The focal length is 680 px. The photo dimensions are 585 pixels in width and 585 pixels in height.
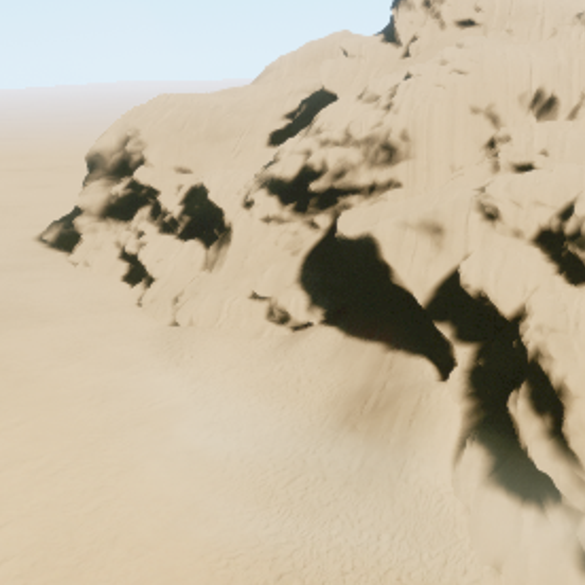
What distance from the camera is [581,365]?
26.5m

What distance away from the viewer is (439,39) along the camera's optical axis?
180 ft

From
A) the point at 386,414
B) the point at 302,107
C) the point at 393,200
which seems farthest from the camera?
the point at 302,107

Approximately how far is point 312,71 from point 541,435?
54703 mm

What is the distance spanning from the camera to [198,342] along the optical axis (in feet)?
144

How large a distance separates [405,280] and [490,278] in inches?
244

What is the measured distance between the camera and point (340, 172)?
4780cm

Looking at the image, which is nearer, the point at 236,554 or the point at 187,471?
the point at 236,554

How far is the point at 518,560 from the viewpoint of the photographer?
24746 mm

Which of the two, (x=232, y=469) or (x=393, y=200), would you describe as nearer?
(x=232, y=469)

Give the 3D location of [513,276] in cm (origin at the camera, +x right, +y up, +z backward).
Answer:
(1095, 97, -3338)

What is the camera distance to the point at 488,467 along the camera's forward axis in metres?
28.2

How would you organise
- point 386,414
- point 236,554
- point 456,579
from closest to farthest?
point 456,579
point 236,554
point 386,414

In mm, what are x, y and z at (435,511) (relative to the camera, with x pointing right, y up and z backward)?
(5454, -7836, -27442)

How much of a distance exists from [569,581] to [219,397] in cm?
1918

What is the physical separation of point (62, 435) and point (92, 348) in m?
10.9

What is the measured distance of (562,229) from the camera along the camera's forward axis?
112 ft

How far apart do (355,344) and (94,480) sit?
56.1 ft

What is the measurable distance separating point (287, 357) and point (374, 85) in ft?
72.1

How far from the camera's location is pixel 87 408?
3408cm

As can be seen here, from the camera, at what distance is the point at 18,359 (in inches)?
1496

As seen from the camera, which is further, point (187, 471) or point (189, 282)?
point (189, 282)

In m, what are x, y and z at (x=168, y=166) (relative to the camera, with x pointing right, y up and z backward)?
(-11.59, 12.21, -63.57)
